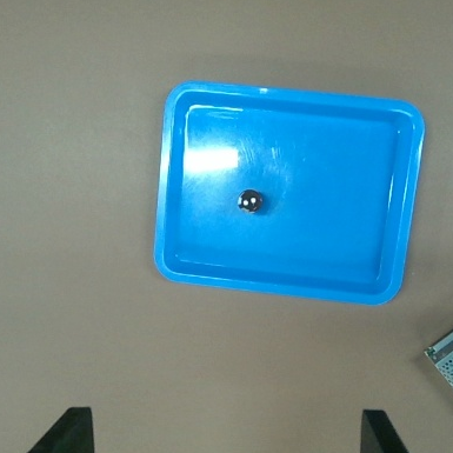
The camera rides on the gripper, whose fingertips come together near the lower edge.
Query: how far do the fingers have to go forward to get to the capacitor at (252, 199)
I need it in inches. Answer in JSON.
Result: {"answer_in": 16.7}
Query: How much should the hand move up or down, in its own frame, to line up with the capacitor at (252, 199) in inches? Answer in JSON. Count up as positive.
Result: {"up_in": 4.2}
